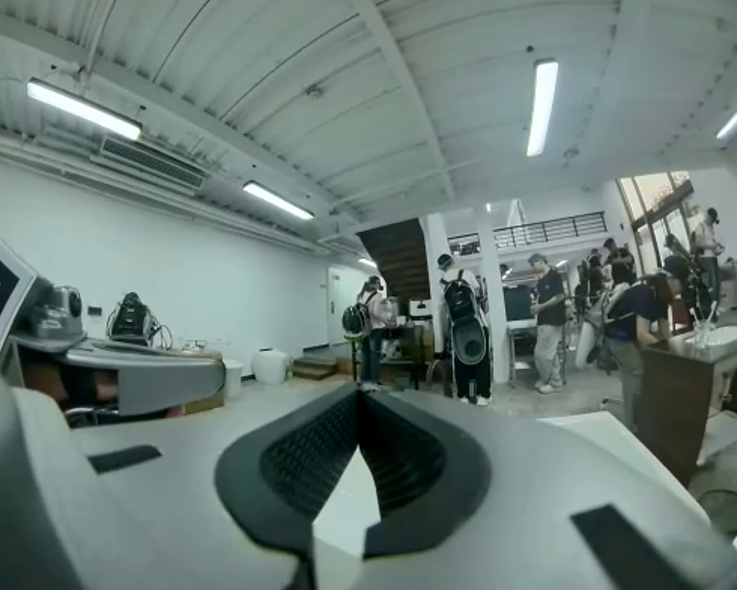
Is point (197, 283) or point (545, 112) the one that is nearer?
point (545, 112)

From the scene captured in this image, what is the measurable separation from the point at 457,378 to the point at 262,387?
2676mm

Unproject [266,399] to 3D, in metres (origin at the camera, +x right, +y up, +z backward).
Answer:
(-1.280, -1.368, -2.660)

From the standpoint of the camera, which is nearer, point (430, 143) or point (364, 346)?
point (430, 143)

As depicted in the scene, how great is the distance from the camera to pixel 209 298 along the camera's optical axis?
294.2cm

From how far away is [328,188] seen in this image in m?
2.988

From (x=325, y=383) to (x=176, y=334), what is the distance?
2255mm

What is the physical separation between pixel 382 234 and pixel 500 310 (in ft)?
8.404

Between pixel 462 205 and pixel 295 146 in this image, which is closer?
pixel 295 146

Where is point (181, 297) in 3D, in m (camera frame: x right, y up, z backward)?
(-2.561, -0.093, -2.566)

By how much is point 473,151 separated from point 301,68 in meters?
2.090

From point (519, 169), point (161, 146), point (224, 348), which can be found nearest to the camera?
point (161, 146)

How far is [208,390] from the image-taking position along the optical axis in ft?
0.412

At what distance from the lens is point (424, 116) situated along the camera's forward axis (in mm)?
1593

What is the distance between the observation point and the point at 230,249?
128.96 inches

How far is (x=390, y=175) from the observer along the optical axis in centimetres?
275.3

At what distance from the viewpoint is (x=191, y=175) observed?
1988mm

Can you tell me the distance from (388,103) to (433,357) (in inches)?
129.26

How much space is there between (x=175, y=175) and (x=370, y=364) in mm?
3248

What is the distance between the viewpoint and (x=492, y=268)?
9.487ft

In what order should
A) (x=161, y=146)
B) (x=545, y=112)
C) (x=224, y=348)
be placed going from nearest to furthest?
(x=545, y=112), (x=161, y=146), (x=224, y=348)

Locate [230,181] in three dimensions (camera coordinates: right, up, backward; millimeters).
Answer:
(-1757, 1417, -2370)

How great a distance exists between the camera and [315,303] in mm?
5009
